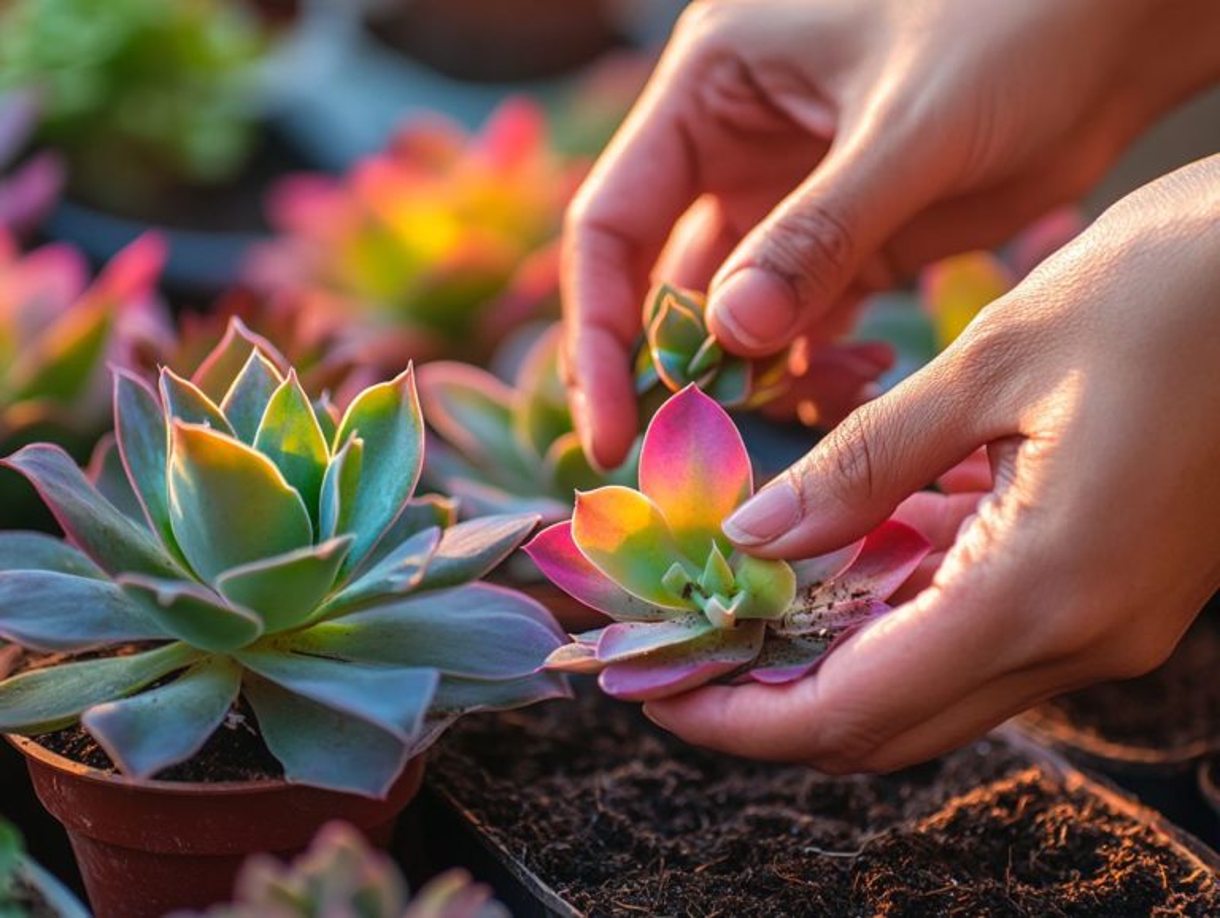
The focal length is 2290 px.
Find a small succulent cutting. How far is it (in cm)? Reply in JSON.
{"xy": [704, 574], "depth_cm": 48.2}
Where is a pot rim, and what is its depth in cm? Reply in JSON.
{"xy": [175, 788], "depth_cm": 46.3}
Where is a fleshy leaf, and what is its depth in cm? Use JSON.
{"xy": [443, 634], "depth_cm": 48.1}
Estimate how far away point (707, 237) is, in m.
0.65
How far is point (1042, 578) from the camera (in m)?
0.46
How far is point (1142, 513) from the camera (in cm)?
45.3
